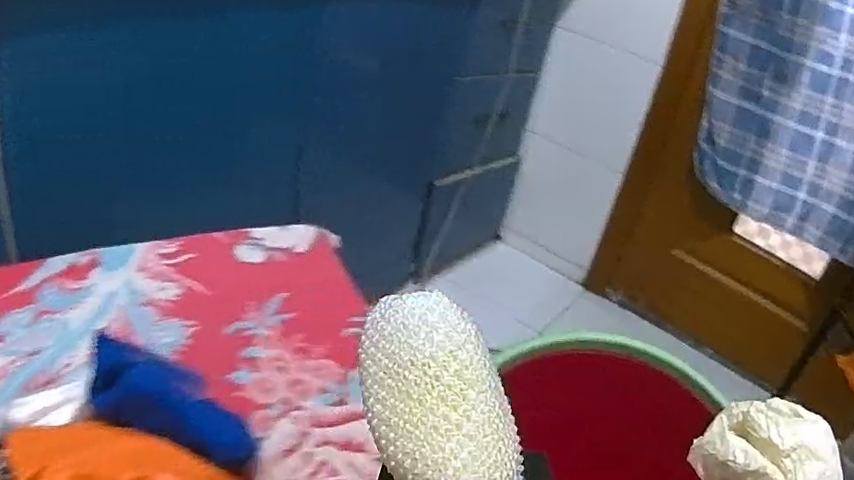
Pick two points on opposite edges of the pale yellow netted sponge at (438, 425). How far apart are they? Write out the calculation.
Physical size ≈ 2.5 cm
Edge pixels: (378, 448), (507, 400)
Size in pixels = √((507 - 378)² + (448 - 400)²) = 138 px
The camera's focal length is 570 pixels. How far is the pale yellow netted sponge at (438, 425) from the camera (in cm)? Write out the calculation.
Distance from the camera = focal length · physical size / size in pixels = 570 · 2.5 / 138 = 10.3 cm
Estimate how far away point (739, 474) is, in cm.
15.4
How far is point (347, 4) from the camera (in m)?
0.728
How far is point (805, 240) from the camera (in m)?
1.136
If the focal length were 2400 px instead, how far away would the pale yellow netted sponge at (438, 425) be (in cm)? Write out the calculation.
Distance from the camera = focal length · physical size / size in pixels = 2400 · 2.5 / 138 = 43.5 cm
